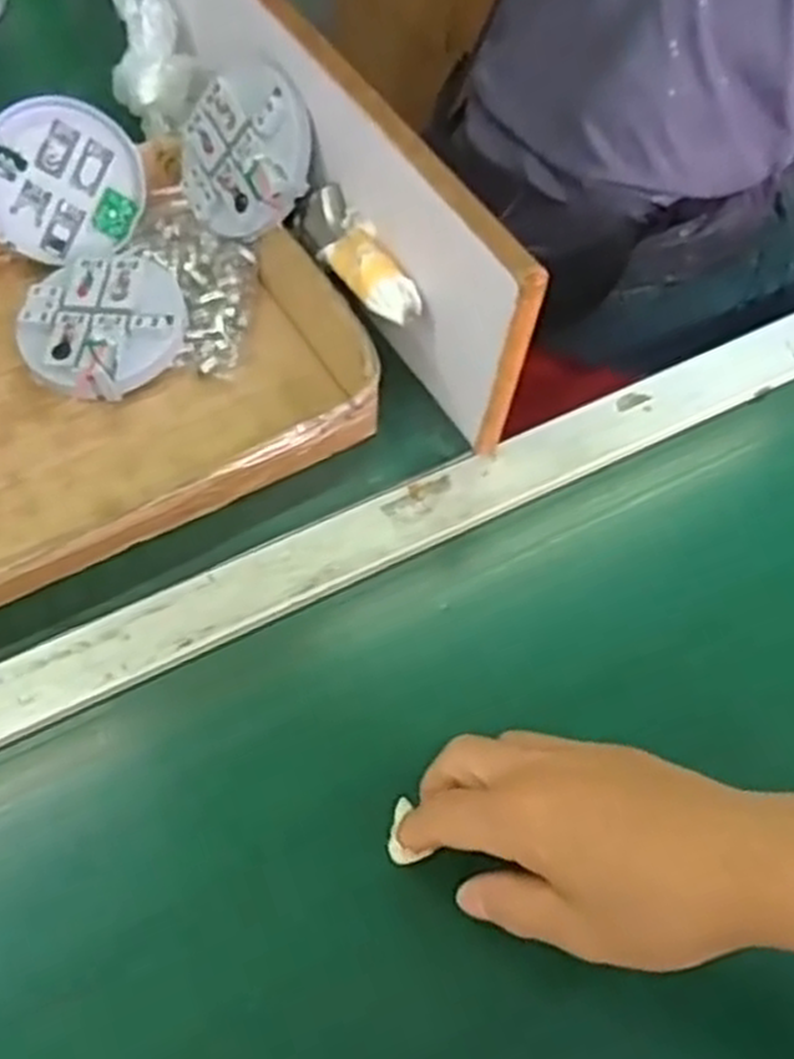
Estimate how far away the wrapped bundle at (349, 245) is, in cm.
55.2
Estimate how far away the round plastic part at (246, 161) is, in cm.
58.8
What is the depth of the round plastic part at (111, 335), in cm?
57.1
